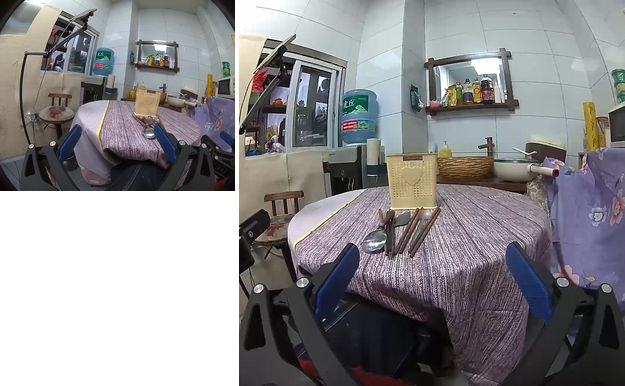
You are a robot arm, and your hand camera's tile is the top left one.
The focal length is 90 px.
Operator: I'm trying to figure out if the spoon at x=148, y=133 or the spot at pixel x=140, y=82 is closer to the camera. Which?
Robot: Looks like the spoon at x=148, y=133.
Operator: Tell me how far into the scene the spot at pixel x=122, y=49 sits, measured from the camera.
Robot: Somewhere near 120.1 centimetres.
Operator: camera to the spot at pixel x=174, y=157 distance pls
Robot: It's about 5.3 centimetres away.
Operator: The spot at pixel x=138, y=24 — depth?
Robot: I'd estimate 139.9 centimetres.
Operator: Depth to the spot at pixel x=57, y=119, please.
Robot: Approximately 51.7 centimetres.
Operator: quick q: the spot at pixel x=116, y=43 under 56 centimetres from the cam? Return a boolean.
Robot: False
